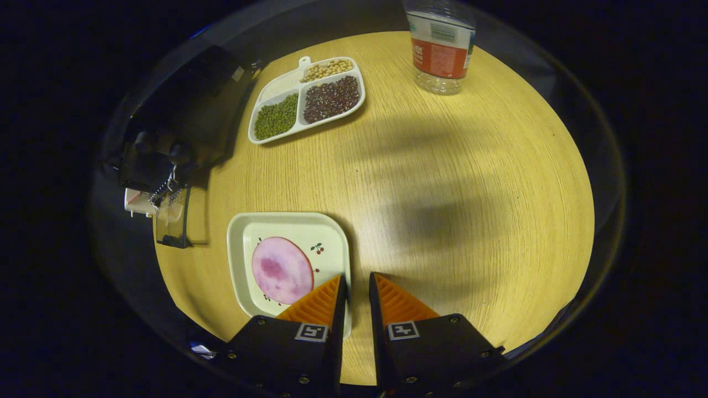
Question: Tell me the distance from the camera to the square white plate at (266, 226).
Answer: Around 16.8 centimeters

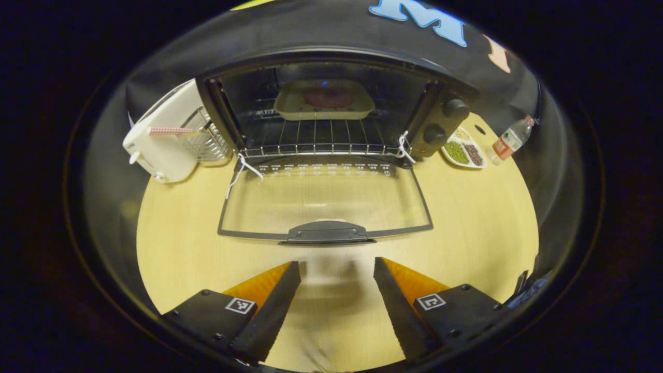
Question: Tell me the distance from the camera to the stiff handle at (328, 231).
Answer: Around 19.4 centimeters

